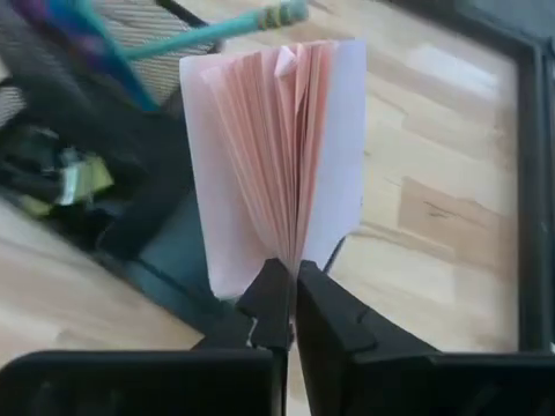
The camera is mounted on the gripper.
Estimate how far from the lens pixel 176,338 is. -> Close to 21.4 cm.
I'd like the distance from the camera to pixel 202,325. -> 21.6 cm or so.
depth of pixel 212,297 -> Around 22.4 cm.
What's the camera depth reading for pixel 139,264? -> Close to 21.6 cm.
